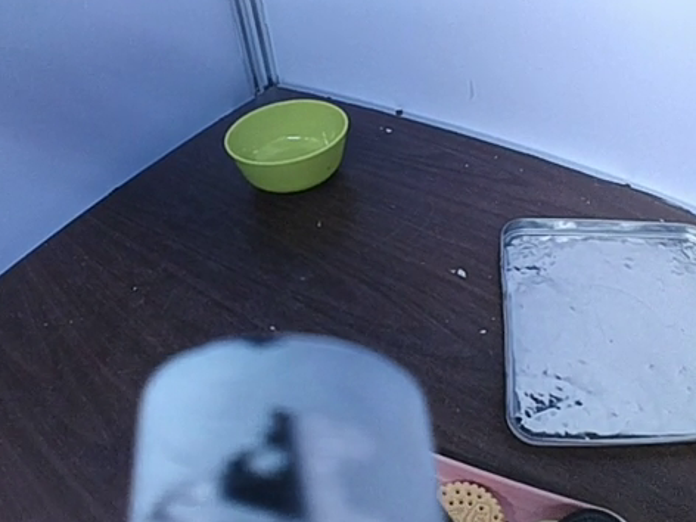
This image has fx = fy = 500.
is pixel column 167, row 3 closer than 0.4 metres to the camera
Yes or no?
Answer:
no
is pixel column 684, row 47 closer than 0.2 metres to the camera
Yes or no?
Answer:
no
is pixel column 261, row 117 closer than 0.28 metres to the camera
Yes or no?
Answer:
no
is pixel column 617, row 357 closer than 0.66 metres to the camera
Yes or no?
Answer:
yes
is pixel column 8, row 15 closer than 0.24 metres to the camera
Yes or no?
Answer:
no
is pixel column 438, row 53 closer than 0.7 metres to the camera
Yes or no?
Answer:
yes
